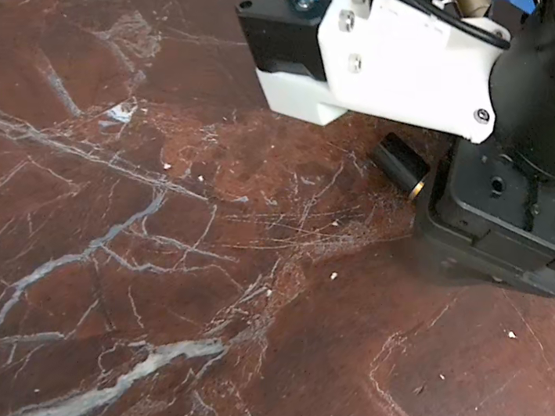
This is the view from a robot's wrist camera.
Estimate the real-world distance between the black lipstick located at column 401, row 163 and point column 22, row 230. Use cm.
16.5
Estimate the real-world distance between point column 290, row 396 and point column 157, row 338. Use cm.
6.0
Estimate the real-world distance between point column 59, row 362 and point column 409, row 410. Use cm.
14.5
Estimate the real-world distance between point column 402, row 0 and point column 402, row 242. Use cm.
13.0
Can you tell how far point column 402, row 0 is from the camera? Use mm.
177
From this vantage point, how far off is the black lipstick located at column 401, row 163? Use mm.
270
